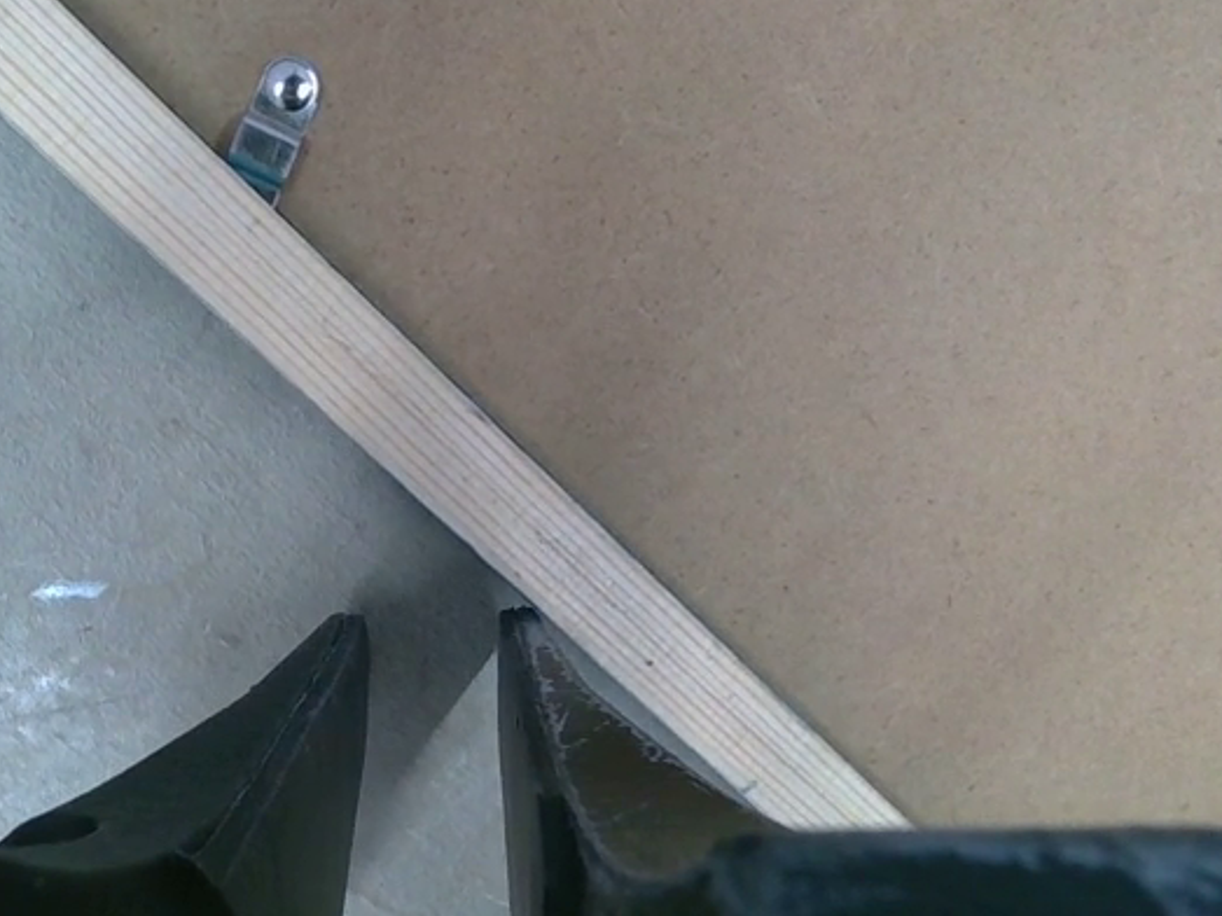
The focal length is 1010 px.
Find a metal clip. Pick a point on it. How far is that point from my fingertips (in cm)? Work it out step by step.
Where the fingertips would meet: pixel (433, 633), depth ≈ 14.8 cm
Metal clip: pixel (269, 136), depth ≈ 13.3 cm
Forward = object depth - fingertip depth = 13.3 - 14.8 = -1.5 cm
Right of the fingertips ≈ -2.1 cm
Down from the fingertips ≈ -6.8 cm
Distance = √(forward² + right² + down²) = √((-1.5)² + (-2.1)² + (-6.8)²) = 7.3 cm
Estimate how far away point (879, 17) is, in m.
0.15
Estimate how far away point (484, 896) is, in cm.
16.2
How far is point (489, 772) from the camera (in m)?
0.16
